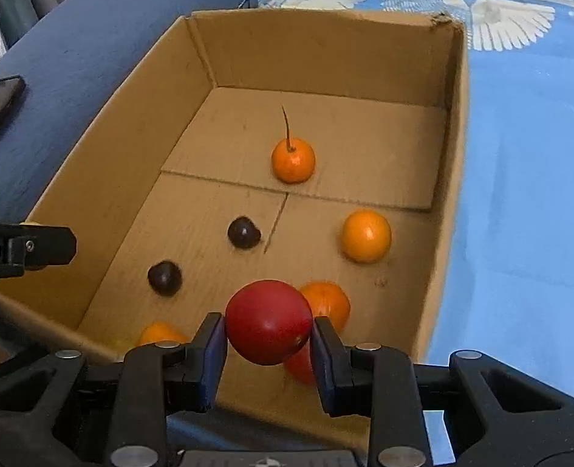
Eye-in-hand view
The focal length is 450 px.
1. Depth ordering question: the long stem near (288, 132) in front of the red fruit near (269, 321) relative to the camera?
no
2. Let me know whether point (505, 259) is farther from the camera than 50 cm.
no
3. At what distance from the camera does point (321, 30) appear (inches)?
15.6 in
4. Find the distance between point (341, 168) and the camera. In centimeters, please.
40.4 cm
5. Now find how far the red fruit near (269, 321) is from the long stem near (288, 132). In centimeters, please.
30.3 cm
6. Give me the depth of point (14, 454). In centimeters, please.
5.1 cm
